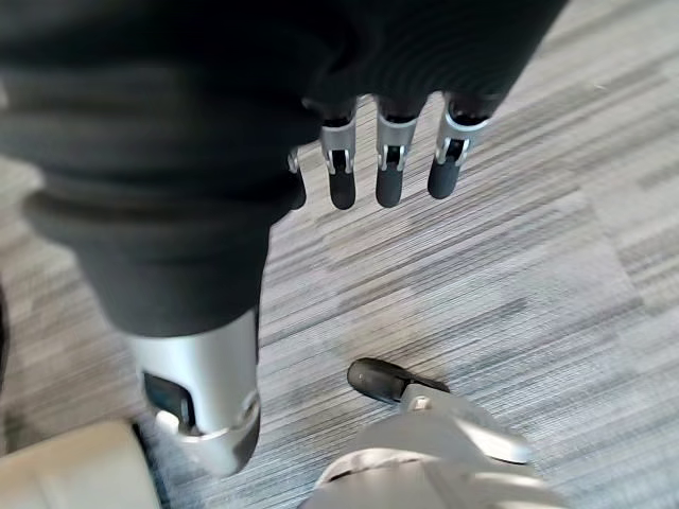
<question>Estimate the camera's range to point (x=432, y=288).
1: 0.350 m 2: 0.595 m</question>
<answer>2</answer>
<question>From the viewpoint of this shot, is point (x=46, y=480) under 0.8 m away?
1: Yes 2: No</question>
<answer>1</answer>
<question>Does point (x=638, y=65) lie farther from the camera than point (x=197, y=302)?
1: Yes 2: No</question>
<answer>1</answer>
